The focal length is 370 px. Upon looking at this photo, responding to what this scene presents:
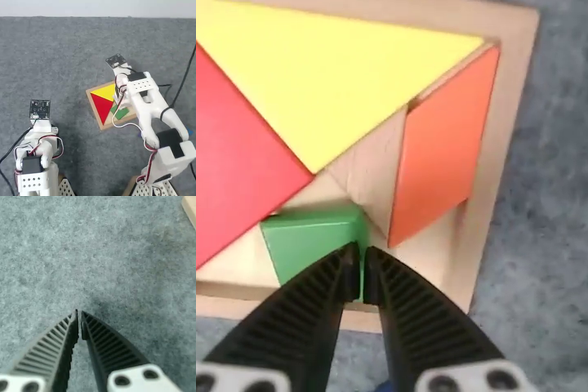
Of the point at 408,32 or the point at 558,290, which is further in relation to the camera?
the point at 558,290

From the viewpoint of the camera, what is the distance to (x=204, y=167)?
0.123 metres

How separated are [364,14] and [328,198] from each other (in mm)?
62

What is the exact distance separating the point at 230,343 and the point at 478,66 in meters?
0.102

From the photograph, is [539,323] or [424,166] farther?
[539,323]

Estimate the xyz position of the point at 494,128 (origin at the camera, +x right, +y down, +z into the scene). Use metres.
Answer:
(0.034, -0.022, 0.124)

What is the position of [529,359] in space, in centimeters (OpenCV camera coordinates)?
(5.9, 7.1, 16.5)

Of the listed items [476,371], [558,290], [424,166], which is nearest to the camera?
[476,371]

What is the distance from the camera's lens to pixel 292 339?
0.084 meters

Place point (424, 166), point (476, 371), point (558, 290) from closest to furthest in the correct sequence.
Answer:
point (476, 371), point (424, 166), point (558, 290)

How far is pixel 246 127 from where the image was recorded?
0.119 meters

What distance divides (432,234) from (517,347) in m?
0.067

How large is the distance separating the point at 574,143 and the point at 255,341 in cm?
11.9

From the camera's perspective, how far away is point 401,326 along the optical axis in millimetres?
92

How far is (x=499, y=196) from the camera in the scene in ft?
0.457

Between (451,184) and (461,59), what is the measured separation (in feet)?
0.132

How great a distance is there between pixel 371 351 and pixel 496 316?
5.5 cm

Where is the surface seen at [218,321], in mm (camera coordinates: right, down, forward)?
(-72, 53, 153)

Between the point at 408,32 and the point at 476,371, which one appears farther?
the point at 408,32

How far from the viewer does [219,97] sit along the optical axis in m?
0.116

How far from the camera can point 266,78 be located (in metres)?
0.115

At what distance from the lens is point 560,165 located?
5.35 inches

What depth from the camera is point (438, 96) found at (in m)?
0.118
